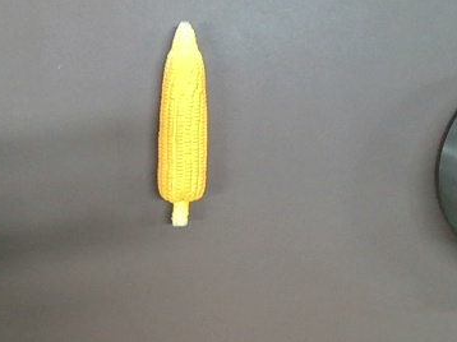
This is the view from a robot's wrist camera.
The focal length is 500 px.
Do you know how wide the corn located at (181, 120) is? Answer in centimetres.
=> ~4.6 centimetres
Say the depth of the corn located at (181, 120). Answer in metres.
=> ~0.491 metres
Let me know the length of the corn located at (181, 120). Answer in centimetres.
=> ~20.9 centimetres
